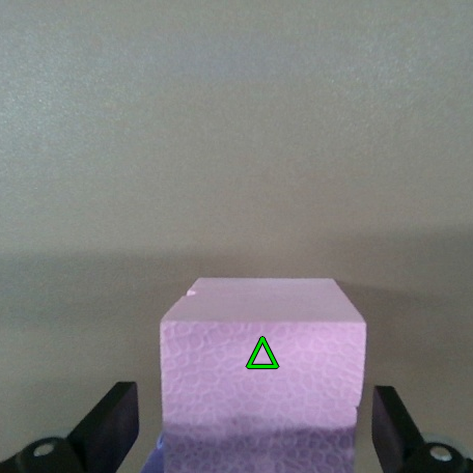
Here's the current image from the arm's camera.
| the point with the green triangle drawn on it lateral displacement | right 0.5 centimetres |
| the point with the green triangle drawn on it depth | 11.7 centimetres |
